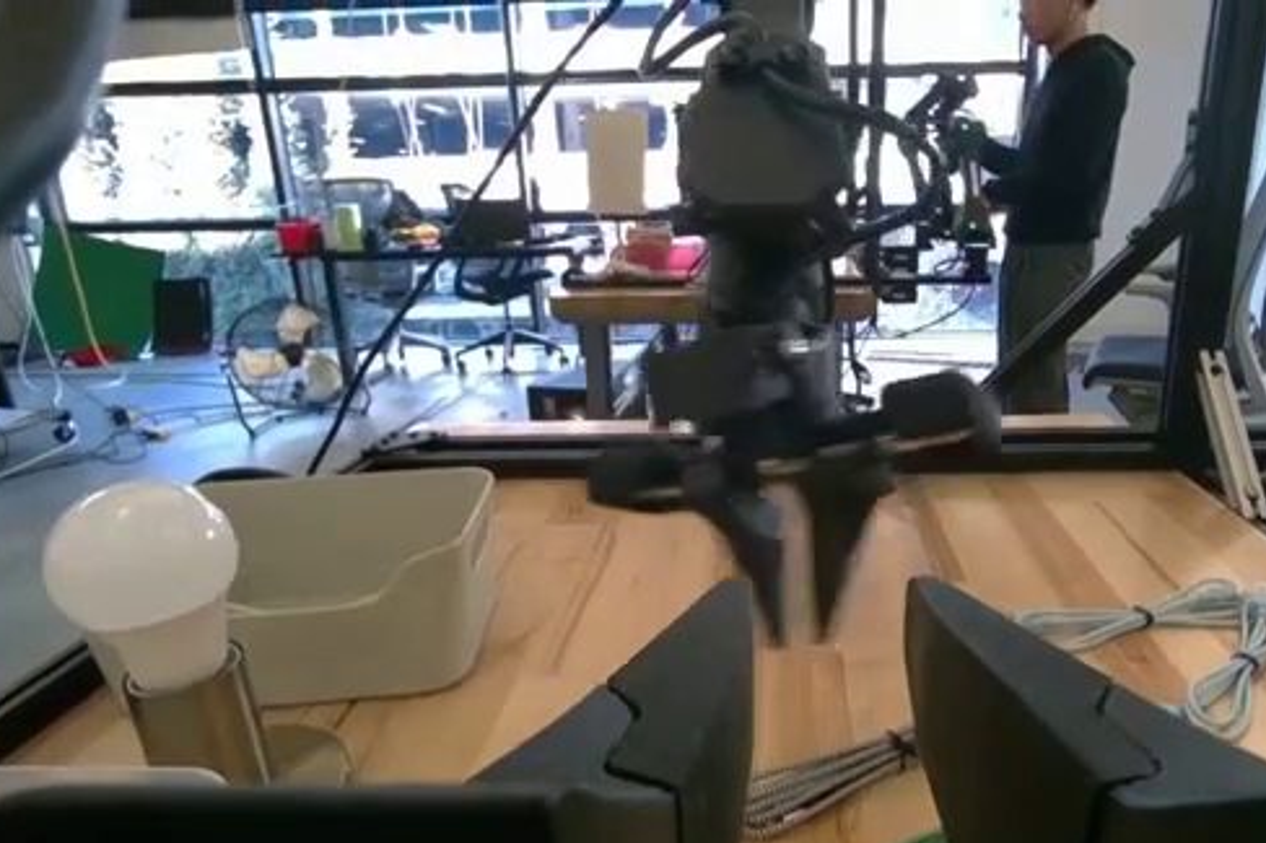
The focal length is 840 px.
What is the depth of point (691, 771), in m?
0.06
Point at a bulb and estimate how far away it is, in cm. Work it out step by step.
Location: (143, 546)
Edge pixels: (141, 483), (141, 688)
Size in pixels = 688 − 483 = 205 px
Physical size ≈ 7.4 cm
Distance = focal length × physical size ÷ size in pixels = 840 × 7.4 ÷ 205 = 30.3 cm
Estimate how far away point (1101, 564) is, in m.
0.56
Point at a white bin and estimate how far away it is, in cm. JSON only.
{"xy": [403, 597], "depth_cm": 41.3}
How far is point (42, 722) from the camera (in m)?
0.41
